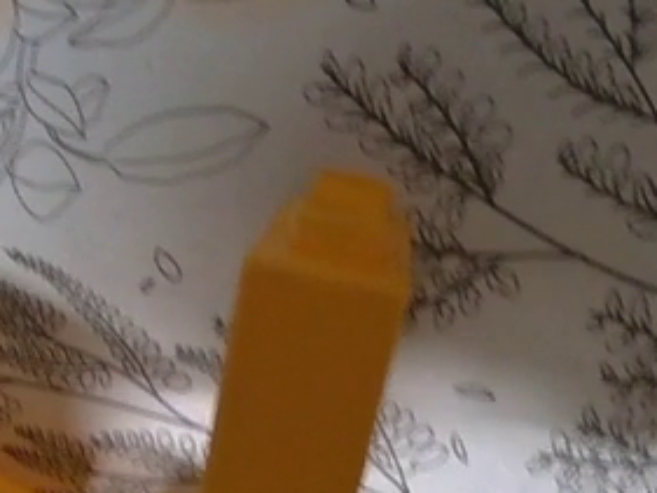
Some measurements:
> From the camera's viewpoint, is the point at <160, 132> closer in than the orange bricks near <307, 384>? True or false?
false
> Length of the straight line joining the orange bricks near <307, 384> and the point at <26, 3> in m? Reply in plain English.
My estimate is 0.060 meters.
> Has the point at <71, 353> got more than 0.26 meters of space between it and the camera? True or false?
false
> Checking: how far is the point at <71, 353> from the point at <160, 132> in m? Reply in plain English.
~0.033 meters
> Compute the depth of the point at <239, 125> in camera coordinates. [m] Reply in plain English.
It's about 0.111 meters away.
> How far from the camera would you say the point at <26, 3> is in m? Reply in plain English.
Approximately 0.110 meters.
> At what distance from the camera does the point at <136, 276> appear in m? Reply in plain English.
Roughly 0.117 meters from the viewpoint.
